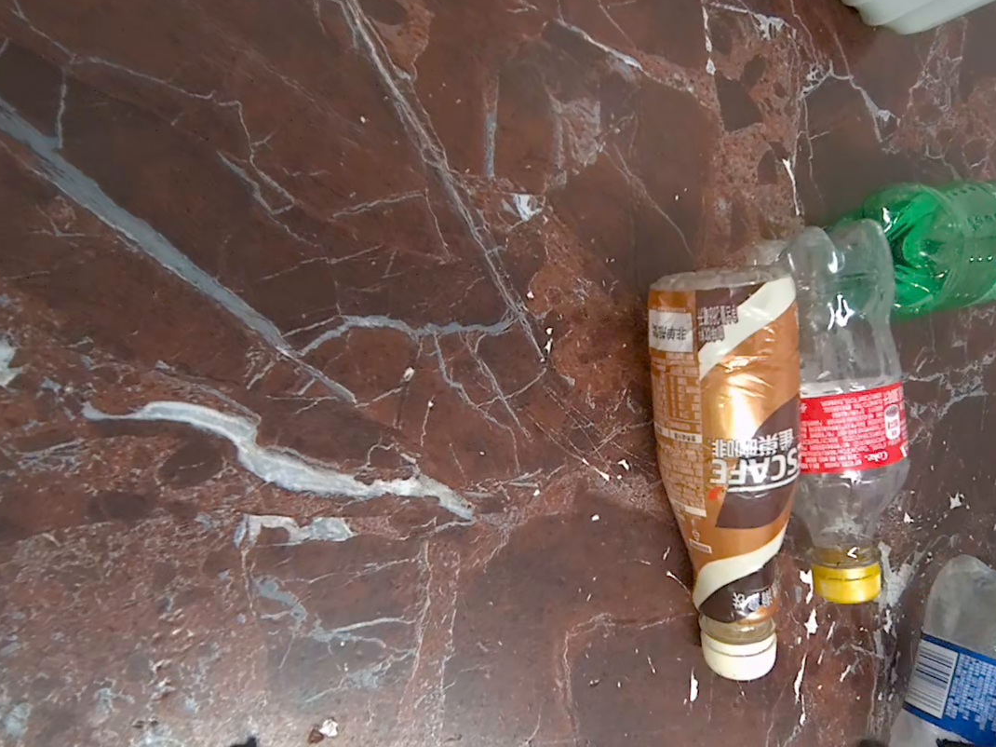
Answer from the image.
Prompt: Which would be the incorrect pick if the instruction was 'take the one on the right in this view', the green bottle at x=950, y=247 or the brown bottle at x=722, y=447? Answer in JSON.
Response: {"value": "the brown bottle"}

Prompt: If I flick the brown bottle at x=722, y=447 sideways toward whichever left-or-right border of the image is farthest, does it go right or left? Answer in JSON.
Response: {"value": "left"}

